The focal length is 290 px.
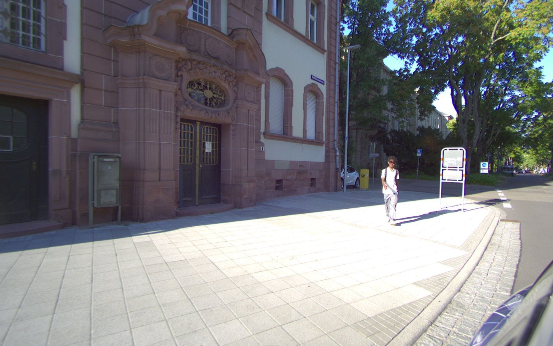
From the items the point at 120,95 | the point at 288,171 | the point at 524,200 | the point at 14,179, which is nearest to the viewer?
the point at 14,179

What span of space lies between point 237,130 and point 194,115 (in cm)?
156

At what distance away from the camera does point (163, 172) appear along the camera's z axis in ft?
22.1

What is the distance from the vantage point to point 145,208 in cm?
644

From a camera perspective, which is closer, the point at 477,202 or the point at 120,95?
the point at 120,95

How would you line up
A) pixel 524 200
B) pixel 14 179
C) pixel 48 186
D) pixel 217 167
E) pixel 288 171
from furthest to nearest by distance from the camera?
pixel 524 200 > pixel 288 171 > pixel 217 167 > pixel 48 186 > pixel 14 179

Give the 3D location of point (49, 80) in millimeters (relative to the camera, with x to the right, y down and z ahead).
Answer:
(-4360, -1670, 5584)

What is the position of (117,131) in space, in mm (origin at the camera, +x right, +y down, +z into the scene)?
(-3529, -843, 6520)

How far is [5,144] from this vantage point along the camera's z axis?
5394mm

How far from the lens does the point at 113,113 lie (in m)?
6.50

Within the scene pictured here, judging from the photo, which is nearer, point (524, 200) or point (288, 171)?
point (288, 171)

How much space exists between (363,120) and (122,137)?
27868 mm

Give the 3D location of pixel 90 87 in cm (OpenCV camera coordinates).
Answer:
(-394, -171, 617)

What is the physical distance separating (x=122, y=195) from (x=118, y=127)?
1.49 m

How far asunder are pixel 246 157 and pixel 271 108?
10.6 ft

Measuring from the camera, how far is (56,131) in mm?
5733

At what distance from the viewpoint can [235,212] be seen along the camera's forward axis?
789 cm

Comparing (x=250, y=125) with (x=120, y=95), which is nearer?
(x=120, y=95)

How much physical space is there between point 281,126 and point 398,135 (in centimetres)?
2798

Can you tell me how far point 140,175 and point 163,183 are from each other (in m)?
0.51

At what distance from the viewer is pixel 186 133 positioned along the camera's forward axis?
312 inches

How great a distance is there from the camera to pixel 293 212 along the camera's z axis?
817 cm

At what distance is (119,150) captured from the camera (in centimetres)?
652
